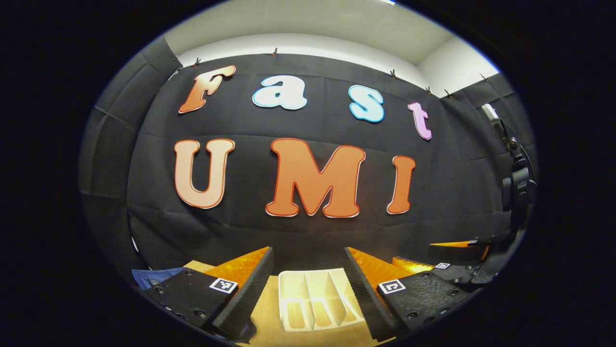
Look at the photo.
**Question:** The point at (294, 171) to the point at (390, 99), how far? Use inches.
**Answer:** approx. 24.3 inches

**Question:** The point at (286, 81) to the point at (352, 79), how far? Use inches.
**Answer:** approx. 12.1 inches

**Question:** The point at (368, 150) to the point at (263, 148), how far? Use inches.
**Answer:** approx. 15.7 inches

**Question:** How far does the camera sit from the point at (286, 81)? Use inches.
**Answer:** approx. 20.0 inches

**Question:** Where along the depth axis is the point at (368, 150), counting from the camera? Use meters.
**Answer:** approx. 0.561 meters

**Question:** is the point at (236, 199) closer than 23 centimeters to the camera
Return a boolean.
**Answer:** false

